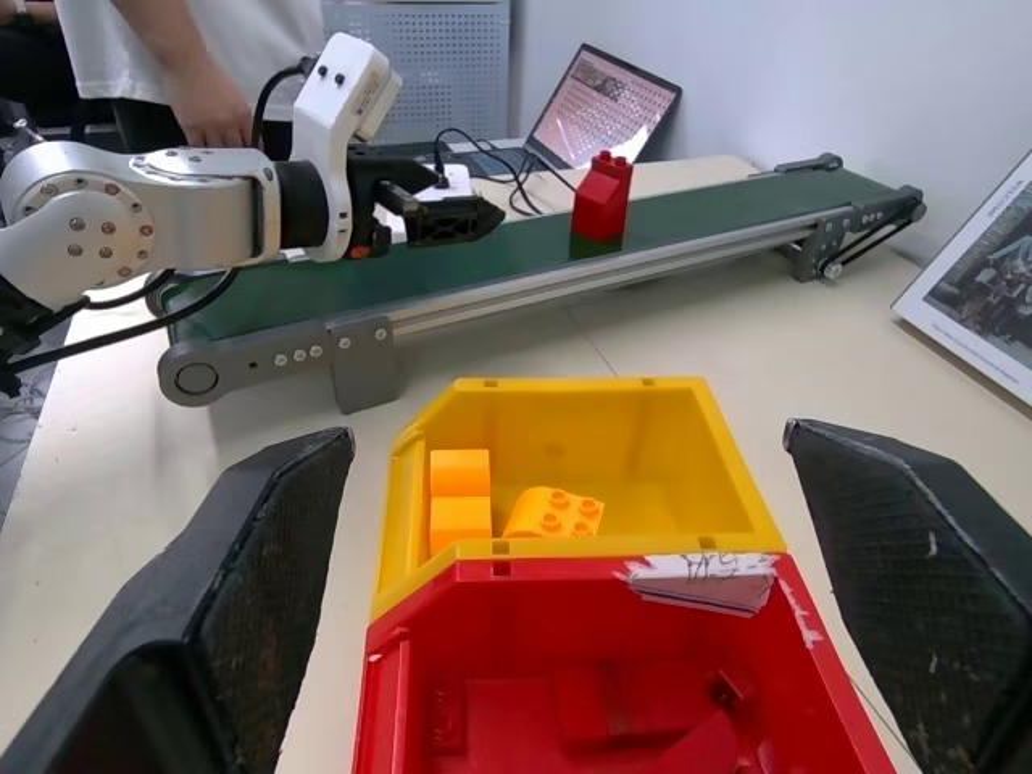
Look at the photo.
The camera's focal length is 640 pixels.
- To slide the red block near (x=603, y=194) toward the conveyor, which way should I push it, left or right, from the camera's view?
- left
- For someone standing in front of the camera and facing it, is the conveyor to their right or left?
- right
